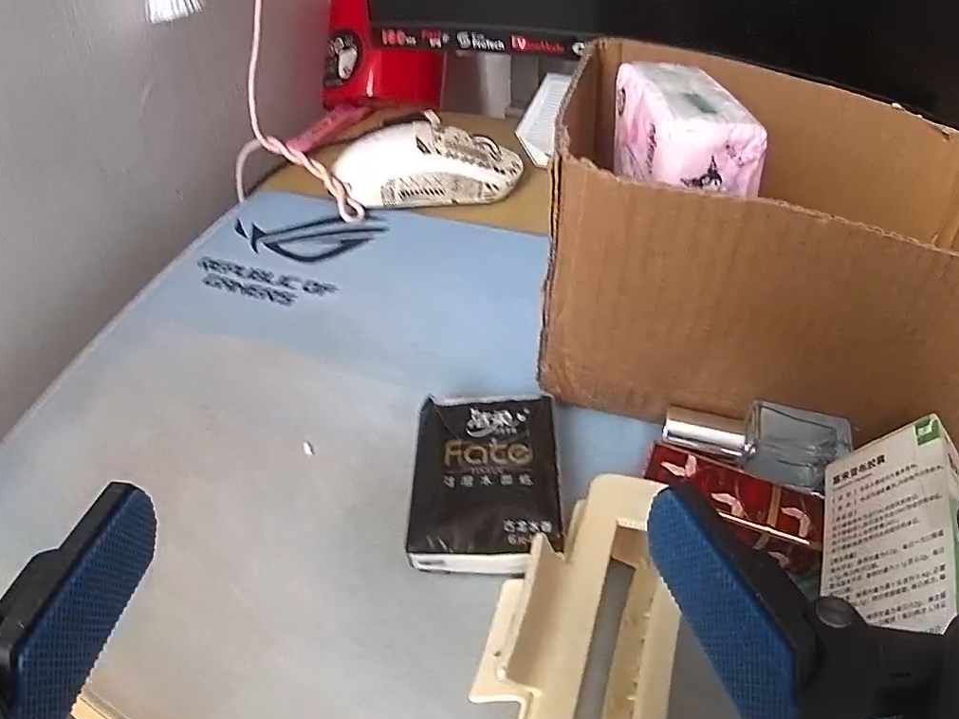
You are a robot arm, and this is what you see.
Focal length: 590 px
Swinging the camera right or left: which one points it more away from the pink tissue pack? -> Left
If a robot cleared objects in order of distance from the camera, nearest first, would the pink tissue pack be cleared before the white mouse? -> Yes
If a card slides sideways across the lens and the white mouse is still visible after the pink tissue pack is hidden, which side did the card come from, right or left? -> Right
Would a camera move just long enough to touch the pink tissue pack be too short to touch the white mouse? -> Yes
